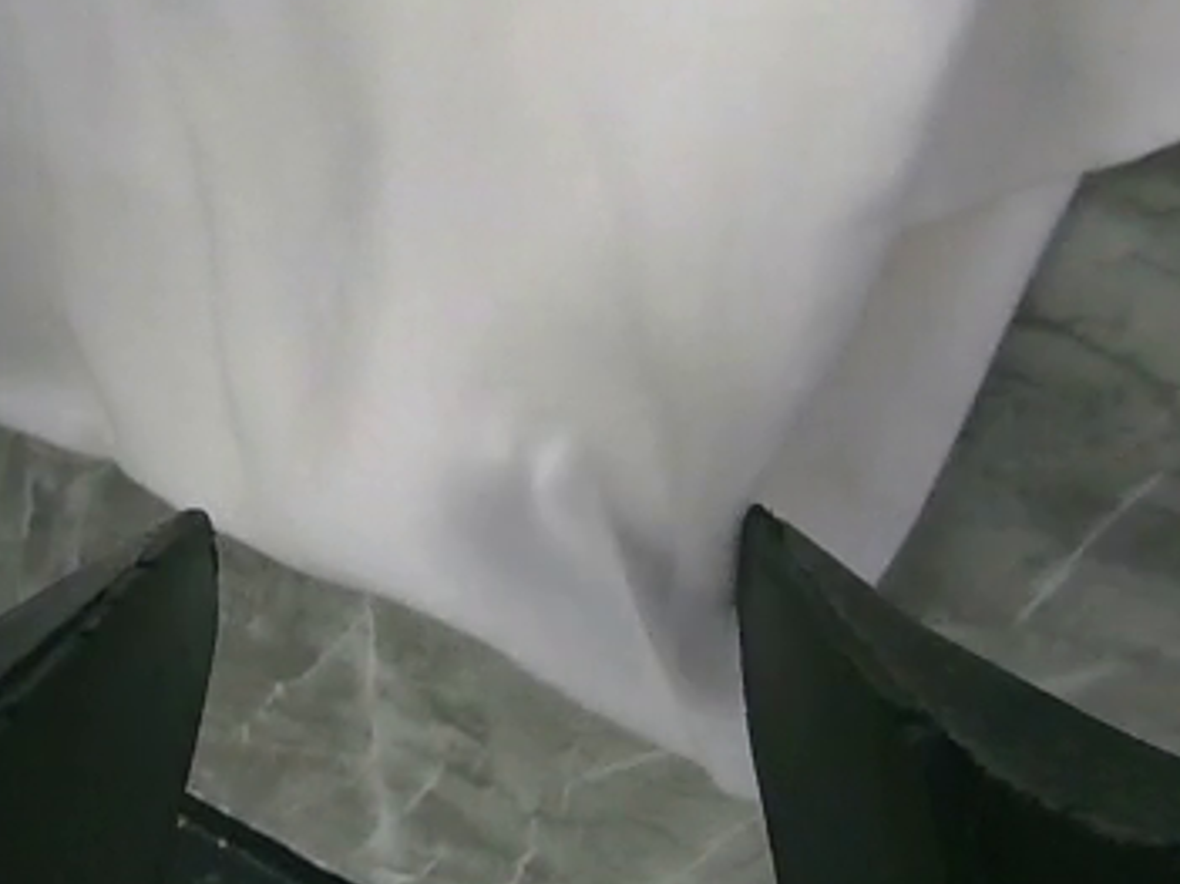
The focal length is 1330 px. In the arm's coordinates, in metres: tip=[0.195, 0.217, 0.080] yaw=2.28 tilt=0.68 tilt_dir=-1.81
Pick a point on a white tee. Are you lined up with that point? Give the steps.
White tee: at (472, 78)
Going straight down, the gripper lands at: (583, 449)
Offset right in the picture: about -0.018 m
Offset up in the picture: about 0.047 m
Picture right, in the arm's axes = (cos(yaw), sin(yaw)) = (cos(2.28), sin(2.28)) = (-0.651, 0.759)
Picture up, in the arm's axes = (-sin(yaw), cos(yaw)) = (-0.759, -0.651)
Move = offset right * picture right + offset up * picture up = -0.018 * (-0.651, 0.759) + 0.047 * (-0.759, -0.651) = (-0.024, -0.044) m
Target = tip + move = (0.195, 0.217) + (-0.024, -0.044) = (0.171, 0.173) m
Length of the move = sqrt((-0.024)^2 + (-0.044)^2) = 0.050 m
Lined up (within 0.02 m)? 0.050 >= 0.02, so no
